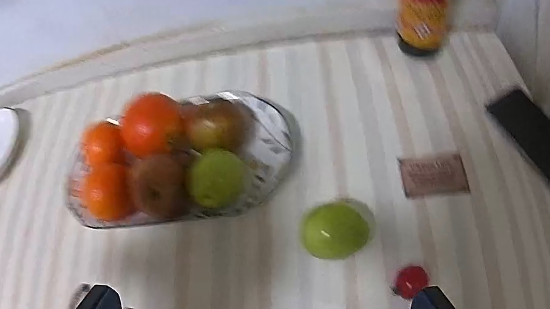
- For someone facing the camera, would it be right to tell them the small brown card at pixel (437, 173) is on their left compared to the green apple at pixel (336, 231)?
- yes
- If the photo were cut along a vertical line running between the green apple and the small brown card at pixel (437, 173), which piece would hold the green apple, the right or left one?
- left
